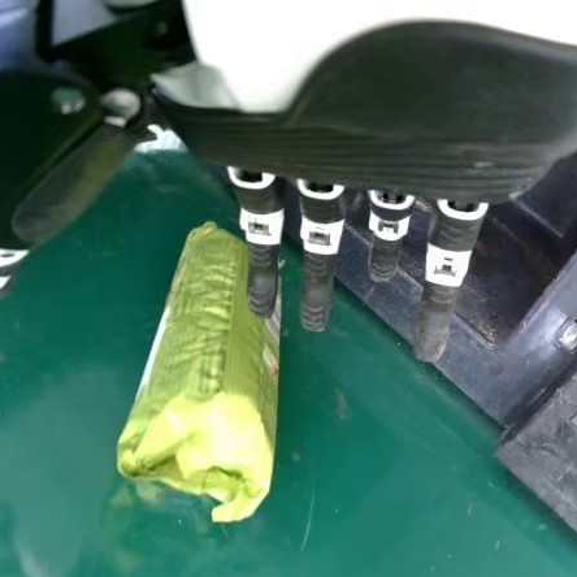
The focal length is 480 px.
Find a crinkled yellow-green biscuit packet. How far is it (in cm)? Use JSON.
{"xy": [199, 429], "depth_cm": 14.1}
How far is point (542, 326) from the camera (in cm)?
24.6
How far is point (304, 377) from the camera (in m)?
0.243
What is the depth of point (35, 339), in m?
0.173
